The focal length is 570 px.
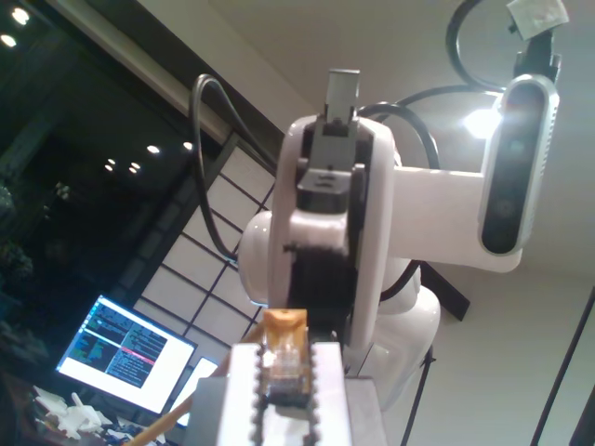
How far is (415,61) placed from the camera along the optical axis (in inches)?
109.59

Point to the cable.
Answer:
[283,364]

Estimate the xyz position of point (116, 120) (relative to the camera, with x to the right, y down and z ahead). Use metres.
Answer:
(-1.068, -0.627, 3.347)

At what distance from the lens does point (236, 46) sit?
130.54 inches

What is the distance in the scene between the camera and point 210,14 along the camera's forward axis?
127.44 inches

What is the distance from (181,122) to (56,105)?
0.709 m

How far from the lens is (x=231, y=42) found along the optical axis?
3.302 m

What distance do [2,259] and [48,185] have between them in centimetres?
46.4

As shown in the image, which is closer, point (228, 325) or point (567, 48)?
point (567, 48)

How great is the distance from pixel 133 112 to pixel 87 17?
56.8 cm

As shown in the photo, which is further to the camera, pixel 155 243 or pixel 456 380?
pixel 456 380

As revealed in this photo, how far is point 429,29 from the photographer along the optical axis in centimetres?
256.0

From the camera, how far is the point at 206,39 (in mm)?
3213

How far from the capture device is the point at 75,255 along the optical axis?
10.333ft

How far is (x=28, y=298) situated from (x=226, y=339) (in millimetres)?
1092

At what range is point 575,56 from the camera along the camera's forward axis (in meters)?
2.351

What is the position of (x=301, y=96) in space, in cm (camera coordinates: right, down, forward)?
(1.8, -81.2, 351.8)
